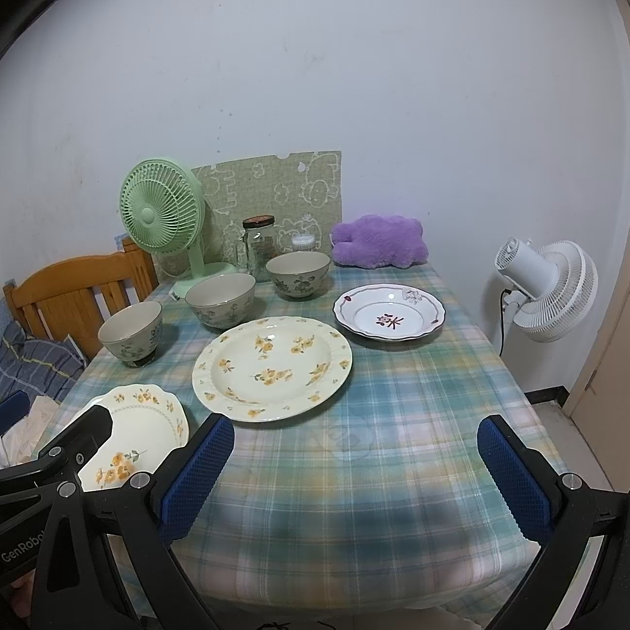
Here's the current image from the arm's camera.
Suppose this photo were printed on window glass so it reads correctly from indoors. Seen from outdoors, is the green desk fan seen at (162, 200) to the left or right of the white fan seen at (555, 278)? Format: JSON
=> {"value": "right"}
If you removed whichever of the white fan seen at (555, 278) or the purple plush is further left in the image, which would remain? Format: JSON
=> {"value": "the white fan"}
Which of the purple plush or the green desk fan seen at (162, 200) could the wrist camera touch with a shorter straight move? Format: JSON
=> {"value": "the green desk fan"}
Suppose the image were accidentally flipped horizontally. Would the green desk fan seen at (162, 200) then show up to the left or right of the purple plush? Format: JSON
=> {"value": "right"}
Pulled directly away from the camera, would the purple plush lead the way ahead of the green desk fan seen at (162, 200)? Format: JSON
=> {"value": "yes"}
